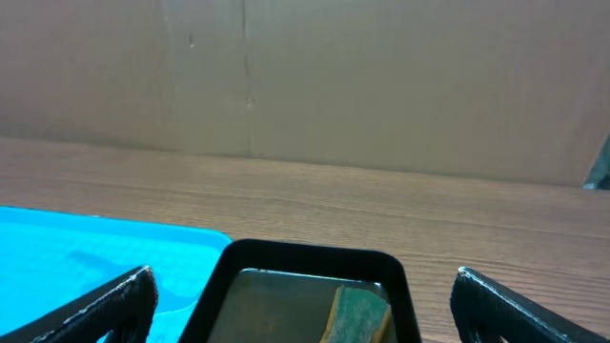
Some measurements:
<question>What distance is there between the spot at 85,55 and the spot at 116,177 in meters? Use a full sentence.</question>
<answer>Going straight from the spot at 85,55 to the spot at 116,177 covers 0.263m.</answer>
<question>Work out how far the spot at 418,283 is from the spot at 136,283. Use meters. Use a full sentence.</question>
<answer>distance from the spot at 418,283 to the spot at 136,283 is roughly 0.331m</answer>
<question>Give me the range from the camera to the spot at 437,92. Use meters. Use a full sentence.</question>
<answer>The photo places the spot at 437,92 at a depth of 0.549m.</answer>
